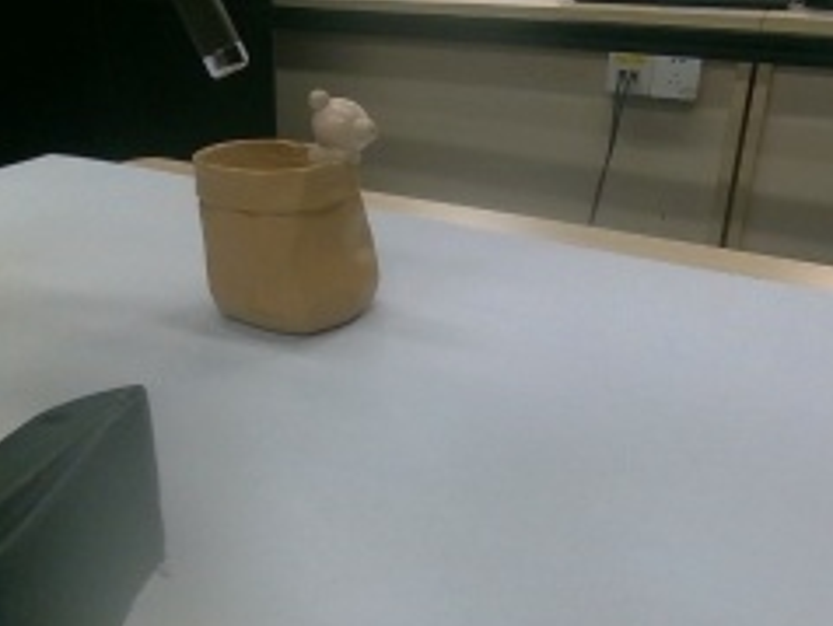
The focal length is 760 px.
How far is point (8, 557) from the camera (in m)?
0.06
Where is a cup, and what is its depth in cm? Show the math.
Pixel: (285, 236)
Edge pixels: (202, 216), (366, 211)
Apparent size = √((366 − 202)² + (216 − 211)²) = 164 px
Real size ≈ 7.6 cm
Distance = focal length × real size ÷ apparent size = 760 × 7.6 ÷ 164 = 35.2 cm
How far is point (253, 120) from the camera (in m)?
1.56
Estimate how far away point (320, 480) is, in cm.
26.4
